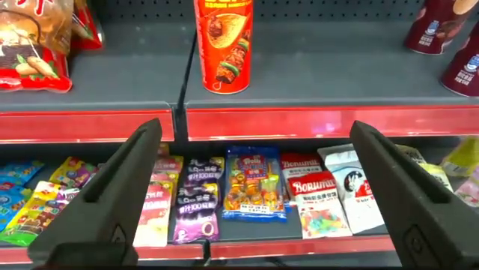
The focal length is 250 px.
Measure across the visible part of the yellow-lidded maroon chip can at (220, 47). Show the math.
Actual size ≈ 6.2 cm
Endpoints: (198, 47), (251, 47)
Size in the image = 251 - 198 = 53 px
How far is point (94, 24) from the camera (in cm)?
42.1
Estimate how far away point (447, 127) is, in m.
0.32
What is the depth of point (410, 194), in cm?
8.5
